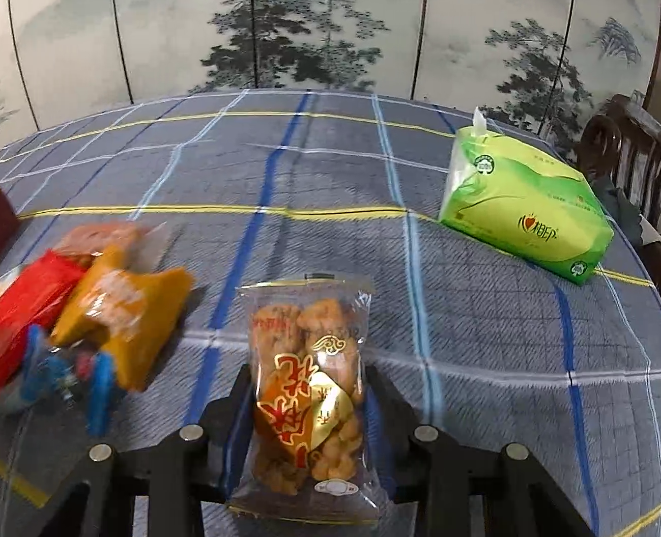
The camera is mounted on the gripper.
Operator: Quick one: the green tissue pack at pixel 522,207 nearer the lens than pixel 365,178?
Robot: yes
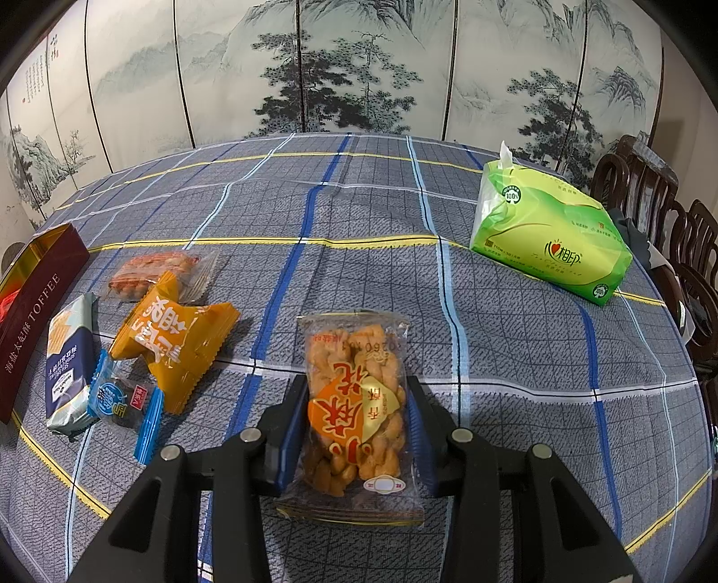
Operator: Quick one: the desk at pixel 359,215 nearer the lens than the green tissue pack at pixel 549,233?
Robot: no
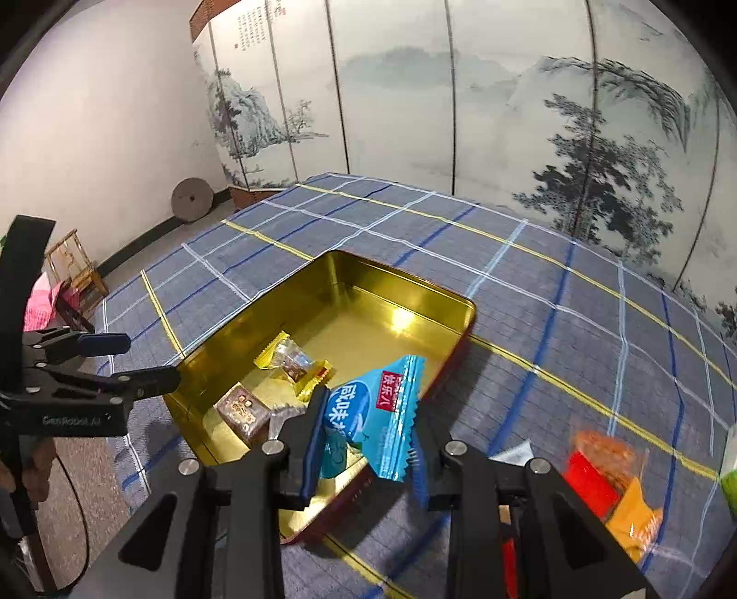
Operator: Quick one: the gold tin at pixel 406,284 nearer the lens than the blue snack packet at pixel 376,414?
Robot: no
